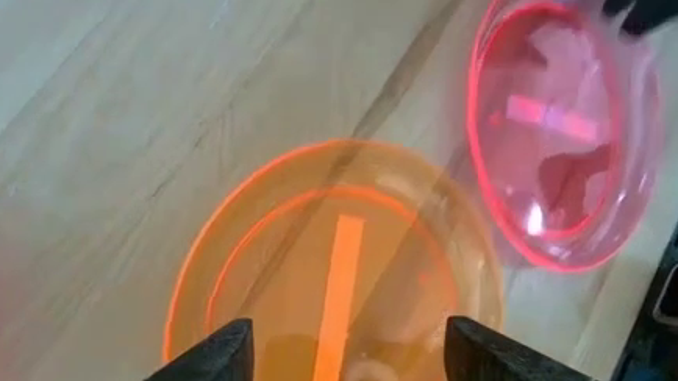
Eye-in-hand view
**Question:** Please say distance from gripper finger tip until the neon orange plate seen at (x=342, y=253).
A: 203 mm
B: 890 mm
C: 425 mm
D: 97 mm
**Answer:** D

